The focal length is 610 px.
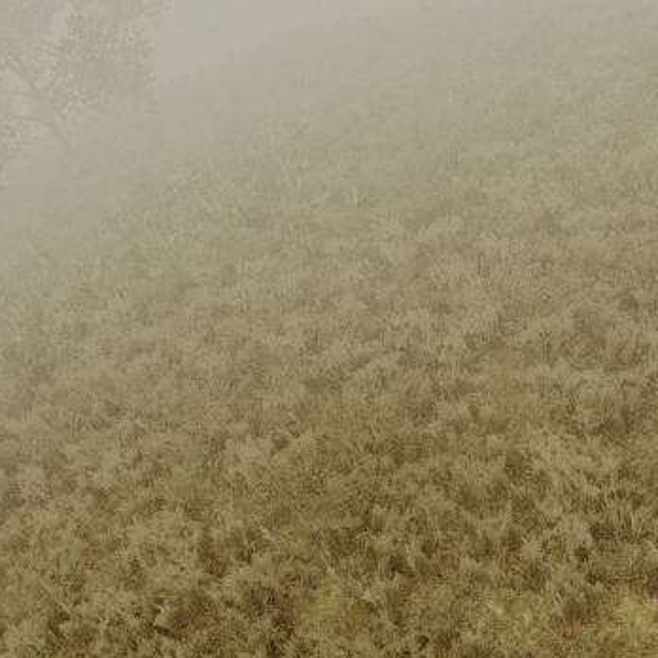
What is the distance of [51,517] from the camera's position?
578cm

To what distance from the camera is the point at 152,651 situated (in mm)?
4392

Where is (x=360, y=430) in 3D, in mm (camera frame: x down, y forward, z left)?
(994, 5943, -267)

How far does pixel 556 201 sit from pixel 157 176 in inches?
465

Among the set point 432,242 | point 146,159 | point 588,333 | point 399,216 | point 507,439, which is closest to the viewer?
point 507,439

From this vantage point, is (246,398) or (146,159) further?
(146,159)

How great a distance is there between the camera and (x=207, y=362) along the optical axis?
7.70 meters

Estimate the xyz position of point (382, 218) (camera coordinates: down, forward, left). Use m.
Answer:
(-1.71, 10.15, -0.76)

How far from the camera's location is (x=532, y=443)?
5.03 meters

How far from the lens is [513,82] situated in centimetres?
1320

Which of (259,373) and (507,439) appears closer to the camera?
(507,439)

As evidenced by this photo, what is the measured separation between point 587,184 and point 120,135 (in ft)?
65.1

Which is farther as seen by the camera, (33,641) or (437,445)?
(437,445)

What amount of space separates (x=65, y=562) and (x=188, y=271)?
5.76 metres

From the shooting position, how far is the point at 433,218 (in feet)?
33.1

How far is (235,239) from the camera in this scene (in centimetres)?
1143

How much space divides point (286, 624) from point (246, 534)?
93 centimetres

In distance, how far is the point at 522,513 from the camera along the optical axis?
5.13 metres

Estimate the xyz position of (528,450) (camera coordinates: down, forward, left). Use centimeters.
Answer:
(105, 539, -162)

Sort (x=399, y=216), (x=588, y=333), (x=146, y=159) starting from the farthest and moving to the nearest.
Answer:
(x=146, y=159) → (x=399, y=216) → (x=588, y=333)

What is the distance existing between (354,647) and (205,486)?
95.0 inches
